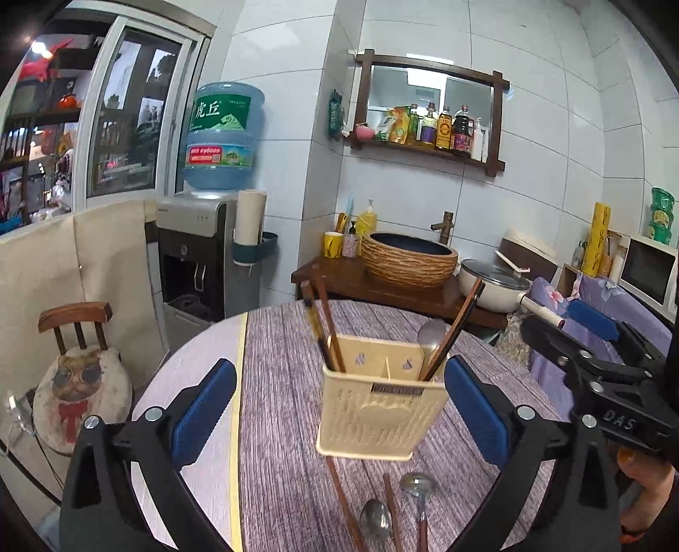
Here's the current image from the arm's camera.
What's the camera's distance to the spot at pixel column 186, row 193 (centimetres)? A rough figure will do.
It's roughly 78 centimetres from the lens.
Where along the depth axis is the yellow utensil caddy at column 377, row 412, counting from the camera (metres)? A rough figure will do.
Maybe 0.25 metres.
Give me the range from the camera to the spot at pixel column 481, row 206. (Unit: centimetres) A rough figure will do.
Around 108 centimetres.
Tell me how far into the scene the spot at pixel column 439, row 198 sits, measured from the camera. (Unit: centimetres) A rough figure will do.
Close to 113 centimetres.
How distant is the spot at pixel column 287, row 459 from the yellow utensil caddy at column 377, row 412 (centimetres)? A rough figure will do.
Estimated: 14 centimetres.
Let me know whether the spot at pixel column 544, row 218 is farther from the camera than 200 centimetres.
Nope.
